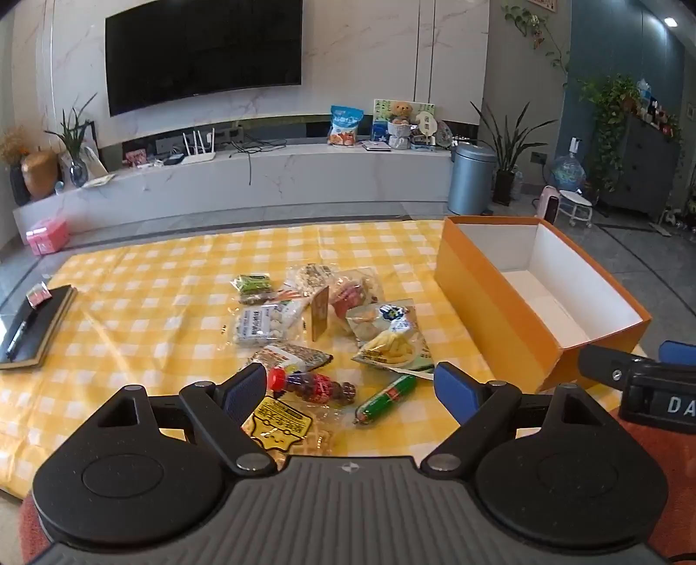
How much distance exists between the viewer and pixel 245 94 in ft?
5.125

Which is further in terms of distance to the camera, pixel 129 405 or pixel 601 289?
pixel 601 289

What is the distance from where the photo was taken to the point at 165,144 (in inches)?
64.08

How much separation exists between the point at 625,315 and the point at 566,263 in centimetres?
15.1

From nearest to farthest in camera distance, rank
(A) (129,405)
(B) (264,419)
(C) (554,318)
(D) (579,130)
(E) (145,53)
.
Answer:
(A) (129,405), (B) (264,419), (C) (554,318), (E) (145,53), (D) (579,130)

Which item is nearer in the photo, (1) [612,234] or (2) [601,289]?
(2) [601,289]

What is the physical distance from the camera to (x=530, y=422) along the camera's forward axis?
8.4 cm

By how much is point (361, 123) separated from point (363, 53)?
452mm

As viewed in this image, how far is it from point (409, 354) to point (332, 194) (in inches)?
61.21

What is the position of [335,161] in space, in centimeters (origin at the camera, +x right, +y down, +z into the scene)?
(-7.8, -71.3, 167.2)

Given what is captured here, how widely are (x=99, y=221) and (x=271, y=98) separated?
4.283 feet

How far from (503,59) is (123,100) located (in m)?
2.420

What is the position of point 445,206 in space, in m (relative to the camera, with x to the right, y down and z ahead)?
(0.580, -0.516, 1.852)

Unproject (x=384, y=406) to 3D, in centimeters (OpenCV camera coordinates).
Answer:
(3.7, 12.0, 32.5)

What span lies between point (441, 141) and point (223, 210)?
138.0 centimetres

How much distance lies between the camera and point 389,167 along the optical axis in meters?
1.734

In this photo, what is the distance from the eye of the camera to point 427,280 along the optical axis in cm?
53.9

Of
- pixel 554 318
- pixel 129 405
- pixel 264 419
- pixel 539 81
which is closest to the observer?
pixel 129 405

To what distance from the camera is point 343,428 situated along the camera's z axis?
31.9cm

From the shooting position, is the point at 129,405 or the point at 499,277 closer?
the point at 129,405

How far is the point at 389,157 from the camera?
5.575 feet

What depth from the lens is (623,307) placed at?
0.347 meters

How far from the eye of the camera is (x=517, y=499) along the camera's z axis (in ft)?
0.144
